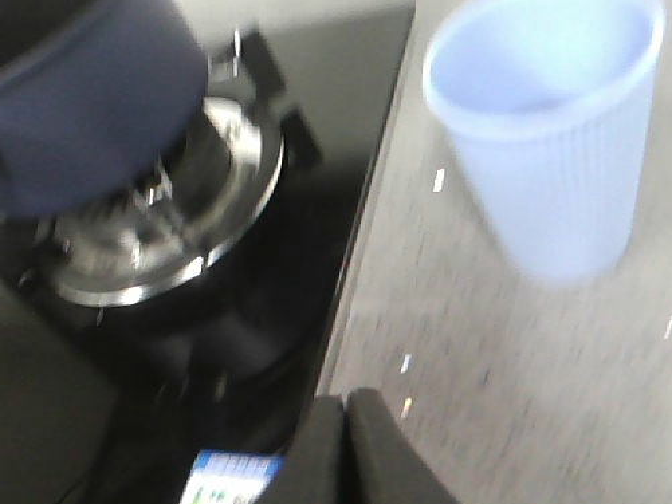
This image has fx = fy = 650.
Input: quick q: the spot at pixel (478, 437) farther from cam than the spot at pixel (421, 469)? Write 1 for yes and 0 for no.
Output: 1
Input: Checking: how far is the pot at pixel (50, 77) from the spot at pixel (409, 420)? Give it in centimeters.
Output: About 22.1 centimeters
Input: Measure how far the spot at pixel (436, 351) and the spot at pixel (478, 437) are from each other. Give it in centimeters.
Output: About 4.6 centimeters
Input: What is the depth value of the pot at pixel (50, 77)? Give it in centimeters.
Output: About 30.1 centimeters
